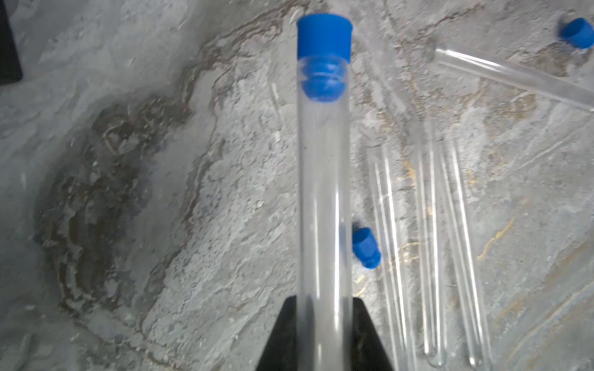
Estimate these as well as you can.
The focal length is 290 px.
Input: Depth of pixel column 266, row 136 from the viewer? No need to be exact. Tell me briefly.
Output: Pixel column 266, row 136 sits about 181 millimeters away.
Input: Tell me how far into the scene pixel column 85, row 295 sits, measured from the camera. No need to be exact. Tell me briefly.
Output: 178 millimeters or so.
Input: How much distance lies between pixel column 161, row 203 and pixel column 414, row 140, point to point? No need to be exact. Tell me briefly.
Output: Roughly 160 millimeters.
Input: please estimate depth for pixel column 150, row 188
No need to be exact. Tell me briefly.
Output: Around 177 millimeters.
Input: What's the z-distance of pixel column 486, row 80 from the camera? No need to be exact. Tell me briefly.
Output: Approximately 192 millimeters.
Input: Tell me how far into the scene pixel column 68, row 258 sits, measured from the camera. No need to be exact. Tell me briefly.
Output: Maybe 176 millimeters.
